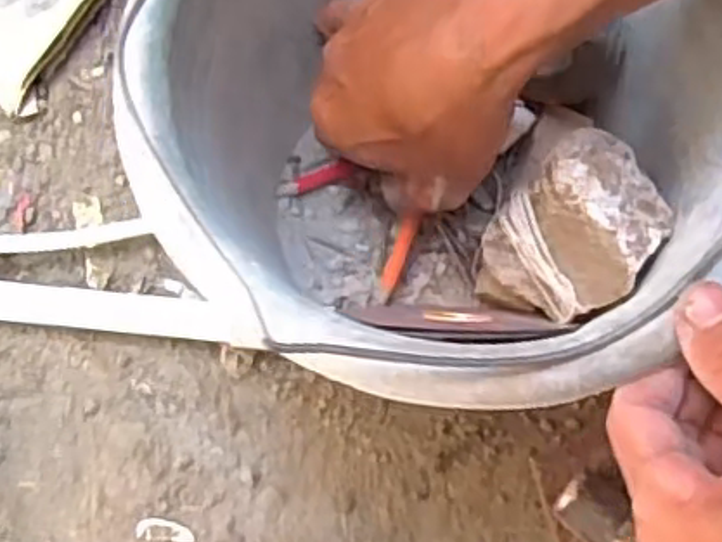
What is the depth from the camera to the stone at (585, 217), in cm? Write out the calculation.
Edge pixels: (587, 118), (491, 301)
Real span across the line of sight ≈ 8.8 cm
Span in the image = √((587 - 491)² + (301 - 118)²) = 207 px
Focal length ≈ 970 px
Distance = focal length × real span / span in the image = 970 × 8.8 / 207 = 41.2 cm
